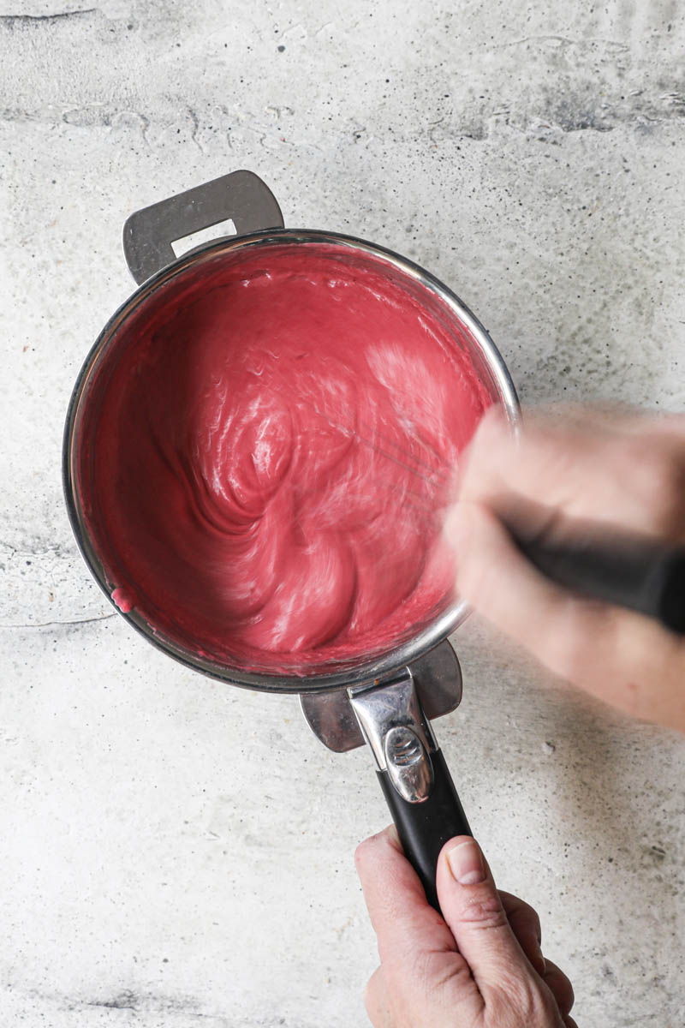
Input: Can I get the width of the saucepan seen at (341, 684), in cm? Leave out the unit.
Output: 19.1
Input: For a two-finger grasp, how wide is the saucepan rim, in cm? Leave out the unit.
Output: 19.1
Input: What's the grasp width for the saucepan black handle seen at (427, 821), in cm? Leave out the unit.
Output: 3.0
